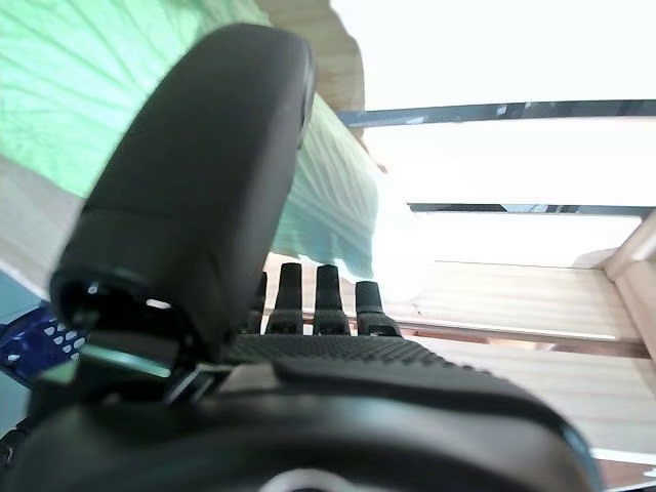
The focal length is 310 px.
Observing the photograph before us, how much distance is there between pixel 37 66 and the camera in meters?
0.114

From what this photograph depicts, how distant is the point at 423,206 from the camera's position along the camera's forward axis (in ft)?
0.797

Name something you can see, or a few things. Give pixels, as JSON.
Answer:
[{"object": "pale green leaves", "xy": [337, 195]}]

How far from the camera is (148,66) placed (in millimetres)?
122

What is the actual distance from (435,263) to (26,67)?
0.287m

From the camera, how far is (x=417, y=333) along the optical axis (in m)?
0.244

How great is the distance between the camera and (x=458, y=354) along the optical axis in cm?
22.8

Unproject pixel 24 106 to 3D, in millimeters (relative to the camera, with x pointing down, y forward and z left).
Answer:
(-54, 118, 105)

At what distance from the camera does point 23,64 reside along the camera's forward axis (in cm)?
11.3

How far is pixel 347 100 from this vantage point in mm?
192

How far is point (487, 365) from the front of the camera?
8.63 inches

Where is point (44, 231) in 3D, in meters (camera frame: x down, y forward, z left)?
(-0.007, 0.133, 0.109)
